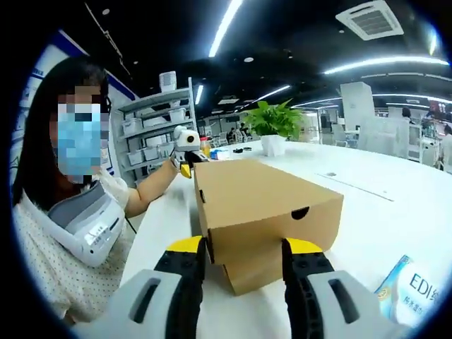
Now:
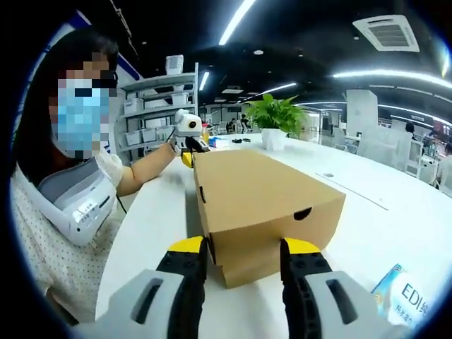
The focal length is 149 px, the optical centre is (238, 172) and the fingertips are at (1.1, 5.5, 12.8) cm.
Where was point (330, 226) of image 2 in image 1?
[331, 227]
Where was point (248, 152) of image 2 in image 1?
[248, 161]
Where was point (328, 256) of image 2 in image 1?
[333, 256]
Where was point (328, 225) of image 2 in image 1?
[329, 226]
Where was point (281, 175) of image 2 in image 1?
[280, 183]
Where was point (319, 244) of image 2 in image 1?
[322, 244]
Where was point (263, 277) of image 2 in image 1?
[269, 283]
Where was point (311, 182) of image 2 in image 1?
[307, 185]
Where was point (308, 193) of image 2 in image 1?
[304, 194]
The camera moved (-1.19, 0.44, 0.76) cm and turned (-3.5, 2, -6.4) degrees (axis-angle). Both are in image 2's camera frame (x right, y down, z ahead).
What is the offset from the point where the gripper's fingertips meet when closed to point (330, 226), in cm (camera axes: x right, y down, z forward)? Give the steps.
Match in image 1: (331, 227)
Lens distortion: too large to triangulate
Depth: about 13.5 cm
Right of the camera: about 10.3 cm
Down from the camera: about 6.0 cm
Offset = (right, down, depth) - fingertips = (10.3, 6.0, 13.5) - (1.1, 5.5, 12.8) = (9.2, 0.5, 0.7) cm
Between the fingers? no
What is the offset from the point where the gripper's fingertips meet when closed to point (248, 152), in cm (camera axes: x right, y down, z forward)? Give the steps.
Match in image 1: (248, 161)
Lens distortion: small
Without the rotation = (248, 161) rotated by (3.5, -2, 6.4) degrees = (245, 153)
Disparity in x = 245 - 248 = -3 px, too small to triangulate
Depth: about 32.5 cm
Right of the camera = (x - centre x) * depth / focal length = (248 - 238) * 32.5 / 149 = 2.2 cm
Down from the camera = (y - centre y) * depth / focal length = (152 - 172) * 32.5 / 149 = -4.4 cm
Offset = (right, down, depth) - fingertips = (2.2, -4.4, 32.5) - (1.1, 5.5, 12.8) = (1.1, -9.9, 19.7) cm
Between the fingers? no
